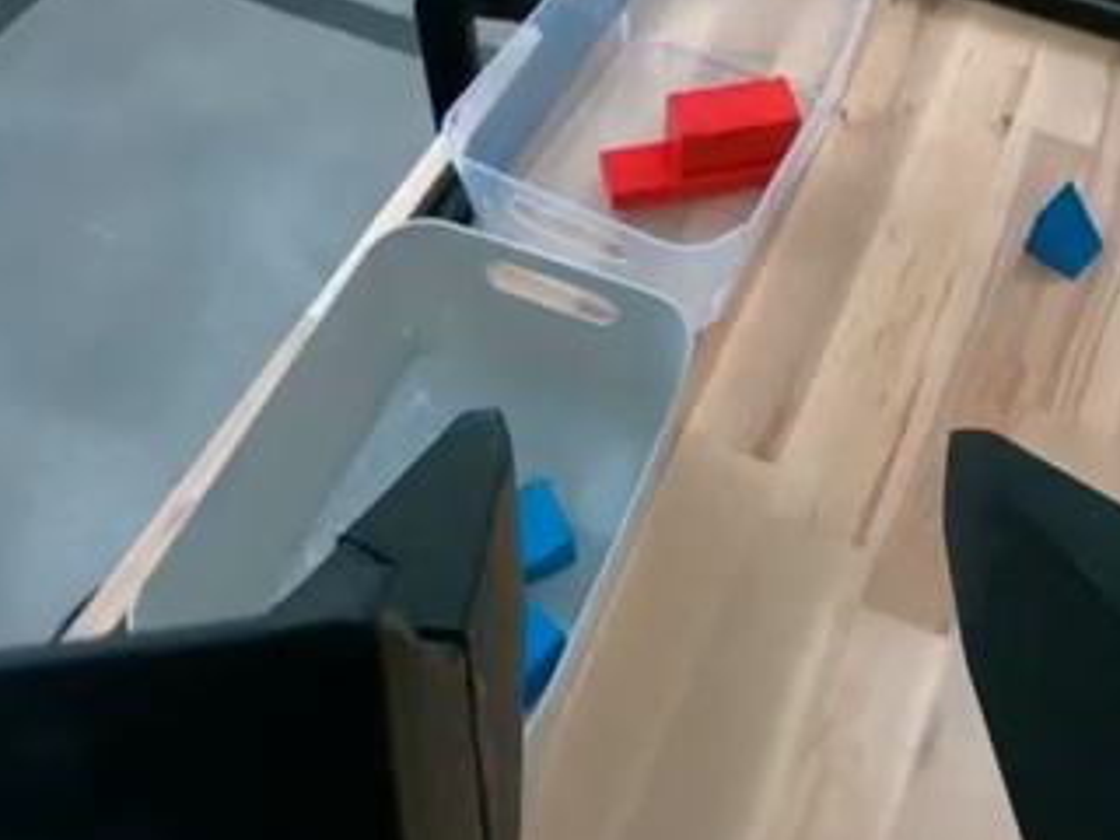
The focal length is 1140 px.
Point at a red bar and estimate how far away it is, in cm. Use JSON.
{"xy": [729, 124], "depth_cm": 54.1}
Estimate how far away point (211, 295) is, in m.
1.552
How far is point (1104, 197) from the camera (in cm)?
59.1
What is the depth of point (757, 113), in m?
0.546
